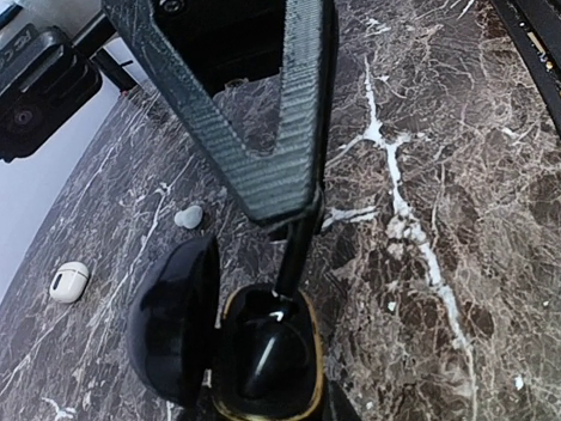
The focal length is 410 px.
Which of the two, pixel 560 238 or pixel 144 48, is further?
pixel 560 238

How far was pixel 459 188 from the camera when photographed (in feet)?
0.659

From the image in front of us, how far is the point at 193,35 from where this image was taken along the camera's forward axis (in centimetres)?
10.9

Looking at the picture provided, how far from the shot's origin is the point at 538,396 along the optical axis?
0.122 meters

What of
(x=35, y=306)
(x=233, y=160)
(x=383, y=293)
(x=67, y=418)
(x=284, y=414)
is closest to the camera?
(x=284, y=414)

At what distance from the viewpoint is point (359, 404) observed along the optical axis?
0.541 ft

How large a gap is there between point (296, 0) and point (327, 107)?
28 millimetres

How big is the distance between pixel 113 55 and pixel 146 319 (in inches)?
36.35

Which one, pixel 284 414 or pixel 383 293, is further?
pixel 383 293

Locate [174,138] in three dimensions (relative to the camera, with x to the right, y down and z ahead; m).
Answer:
(-0.126, -0.085, 0.470)

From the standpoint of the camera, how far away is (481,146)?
8.11 inches

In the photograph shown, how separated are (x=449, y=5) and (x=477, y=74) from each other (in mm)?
111

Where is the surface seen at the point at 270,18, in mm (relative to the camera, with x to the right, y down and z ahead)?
(-2, -57, 113)

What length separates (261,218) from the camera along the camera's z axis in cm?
9.2

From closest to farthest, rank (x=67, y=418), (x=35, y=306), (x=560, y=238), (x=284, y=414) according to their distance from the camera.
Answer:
(x=284, y=414), (x=560, y=238), (x=67, y=418), (x=35, y=306)

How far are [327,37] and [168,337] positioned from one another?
0.076 meters

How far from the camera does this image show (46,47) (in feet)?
0.366

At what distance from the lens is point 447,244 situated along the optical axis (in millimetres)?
187

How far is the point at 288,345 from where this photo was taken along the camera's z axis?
7.8 centimetres

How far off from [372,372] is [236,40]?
0.146 metres

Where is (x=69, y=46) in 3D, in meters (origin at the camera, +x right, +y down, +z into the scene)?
(-0.073, -0.056, 0.121)

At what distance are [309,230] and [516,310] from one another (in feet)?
0.365

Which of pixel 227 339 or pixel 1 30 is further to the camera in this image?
pixel 1 30
